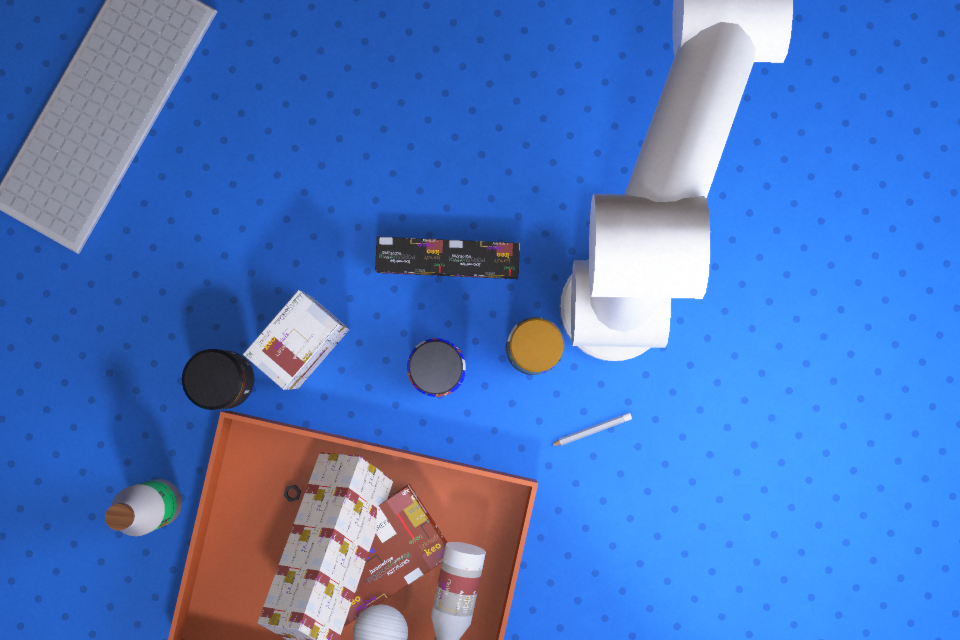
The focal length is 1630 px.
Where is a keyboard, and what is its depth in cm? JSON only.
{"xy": [101, 115], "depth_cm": 207.4}
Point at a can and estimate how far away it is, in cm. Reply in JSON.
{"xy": [217, 379], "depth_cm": 196.7}
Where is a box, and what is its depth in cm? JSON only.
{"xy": [296, 341], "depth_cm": 192.0}
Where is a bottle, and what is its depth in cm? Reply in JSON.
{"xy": [144, 507], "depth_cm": 190.1}
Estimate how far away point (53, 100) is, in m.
2.078
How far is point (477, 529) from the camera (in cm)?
206.7
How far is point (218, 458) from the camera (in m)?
2.029
